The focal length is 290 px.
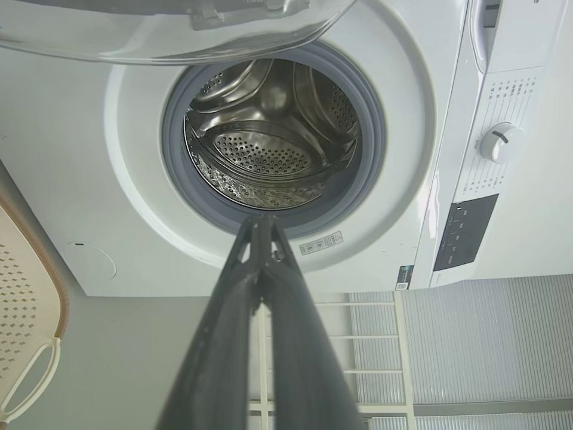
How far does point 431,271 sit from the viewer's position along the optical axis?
0.590 metres

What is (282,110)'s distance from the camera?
2.627ft

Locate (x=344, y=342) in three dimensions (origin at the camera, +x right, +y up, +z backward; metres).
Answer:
(0.382, -0.851, -2.016)

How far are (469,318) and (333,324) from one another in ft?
2.815

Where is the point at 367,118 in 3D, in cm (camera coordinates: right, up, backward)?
(11.7, 14.0, -43.2)

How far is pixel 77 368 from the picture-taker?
64.0 centimetres

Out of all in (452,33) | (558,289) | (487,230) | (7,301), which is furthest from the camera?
(558,289)

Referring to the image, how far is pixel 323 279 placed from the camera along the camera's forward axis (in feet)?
1.948

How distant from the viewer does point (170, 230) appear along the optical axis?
0.541 meters

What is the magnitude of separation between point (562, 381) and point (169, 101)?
2574mm

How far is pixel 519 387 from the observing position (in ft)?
6.019

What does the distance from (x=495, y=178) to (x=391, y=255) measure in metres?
0.207

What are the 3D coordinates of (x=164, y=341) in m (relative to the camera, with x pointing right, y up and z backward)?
(-0.446, -0.463, -1.052)

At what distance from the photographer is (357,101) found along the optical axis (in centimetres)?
42.2

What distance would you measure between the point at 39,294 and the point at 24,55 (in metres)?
0.350

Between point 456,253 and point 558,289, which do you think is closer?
point 456,253

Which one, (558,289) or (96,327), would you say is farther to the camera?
(558,289)

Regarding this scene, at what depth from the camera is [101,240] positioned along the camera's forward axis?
54.4cm

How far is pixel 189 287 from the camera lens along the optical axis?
612 millimetres

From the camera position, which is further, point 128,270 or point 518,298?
point 518,298

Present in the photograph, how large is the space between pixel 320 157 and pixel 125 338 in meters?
0.774

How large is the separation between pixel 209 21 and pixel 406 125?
0.991 feet

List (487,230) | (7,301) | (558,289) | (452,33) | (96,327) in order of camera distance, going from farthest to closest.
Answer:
1. (558,289)
2. (96,327)
3. (487,230)
4. (7,301)
5. (452,33)
